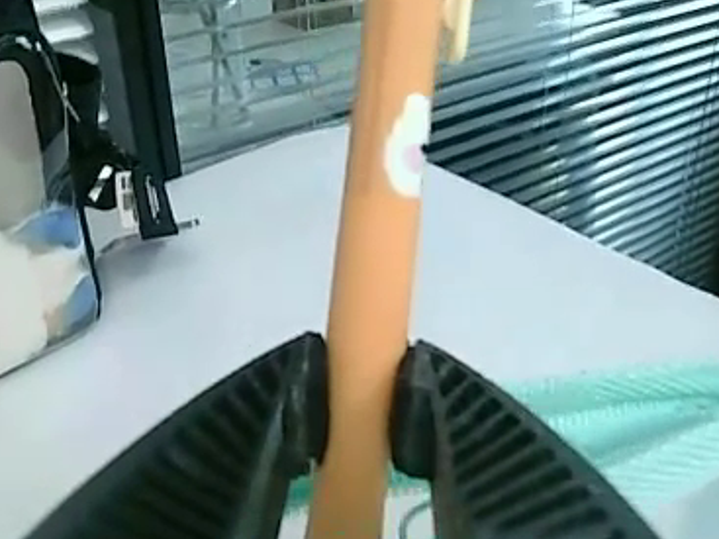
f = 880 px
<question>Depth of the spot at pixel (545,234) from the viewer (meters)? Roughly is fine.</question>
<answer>Somewhere near 0.59 meters.</answer>
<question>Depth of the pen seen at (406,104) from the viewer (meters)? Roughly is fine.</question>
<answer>Somewhere near 0.13 meters.</answer>
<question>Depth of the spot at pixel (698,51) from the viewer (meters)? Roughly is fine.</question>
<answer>Somewhere near 1.12 meters.</answer>
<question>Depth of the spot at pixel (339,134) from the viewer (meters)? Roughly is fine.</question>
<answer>Somewhere near 0.77 meters.</answer>
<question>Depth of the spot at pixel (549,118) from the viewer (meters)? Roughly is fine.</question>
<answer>Somewhere near 1.02 meters.</answer>
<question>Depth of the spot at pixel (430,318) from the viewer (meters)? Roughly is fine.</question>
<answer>Somewhere near 0.52 meters.</answer>
